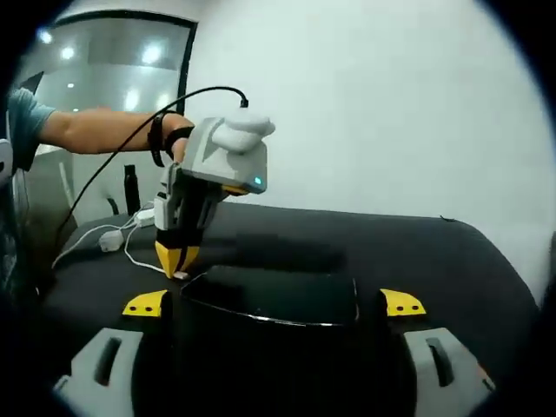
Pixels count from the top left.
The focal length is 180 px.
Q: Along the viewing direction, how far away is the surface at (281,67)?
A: 20.8 in
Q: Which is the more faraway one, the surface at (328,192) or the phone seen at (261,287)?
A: The surface at (328,192)
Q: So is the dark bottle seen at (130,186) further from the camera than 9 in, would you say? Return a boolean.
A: True
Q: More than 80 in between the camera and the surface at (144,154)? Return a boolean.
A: False
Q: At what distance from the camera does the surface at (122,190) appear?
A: 31.3 in
